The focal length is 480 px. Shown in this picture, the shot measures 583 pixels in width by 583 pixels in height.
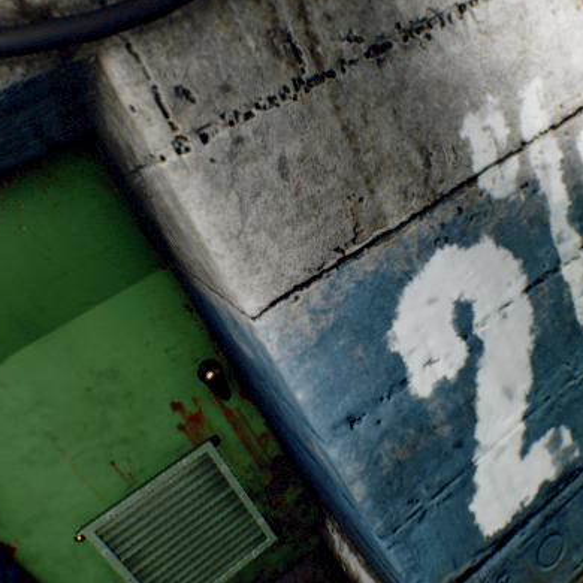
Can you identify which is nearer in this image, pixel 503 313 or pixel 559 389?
pixel 503 313

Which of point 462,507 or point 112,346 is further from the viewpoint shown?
point 112,346

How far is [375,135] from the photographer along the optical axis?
97cm

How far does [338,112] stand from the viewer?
0.93 m

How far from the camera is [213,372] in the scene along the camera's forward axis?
6.30ft

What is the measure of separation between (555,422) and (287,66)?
1.17m

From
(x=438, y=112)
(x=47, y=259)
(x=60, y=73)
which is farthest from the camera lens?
(x=47, y=259)

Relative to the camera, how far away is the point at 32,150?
4.57ft

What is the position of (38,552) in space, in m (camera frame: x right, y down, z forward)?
(-0.98, 1.01, 1.89)

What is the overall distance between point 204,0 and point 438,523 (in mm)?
1275

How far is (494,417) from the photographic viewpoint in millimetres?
1228

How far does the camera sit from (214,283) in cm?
115

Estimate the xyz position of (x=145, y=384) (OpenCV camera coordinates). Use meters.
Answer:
(-0.58, 0.37, 1.93)

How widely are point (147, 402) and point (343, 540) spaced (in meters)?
1.11

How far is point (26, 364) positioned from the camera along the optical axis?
1.76 meters

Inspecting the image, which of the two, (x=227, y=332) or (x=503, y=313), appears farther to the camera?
(x=227, y=332)

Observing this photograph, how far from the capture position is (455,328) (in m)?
1.13

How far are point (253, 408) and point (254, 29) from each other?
63.5 inches

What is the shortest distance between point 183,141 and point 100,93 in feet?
1.00

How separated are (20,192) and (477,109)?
1.47m

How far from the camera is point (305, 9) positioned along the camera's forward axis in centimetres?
87

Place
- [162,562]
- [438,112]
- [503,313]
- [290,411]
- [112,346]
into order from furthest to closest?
1. [162,562]
2. [112,346]
3. [290,411]
4. [503,313]
5. [438,112]

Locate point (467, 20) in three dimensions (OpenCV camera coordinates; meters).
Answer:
(0.37, -0.57, 1.00)
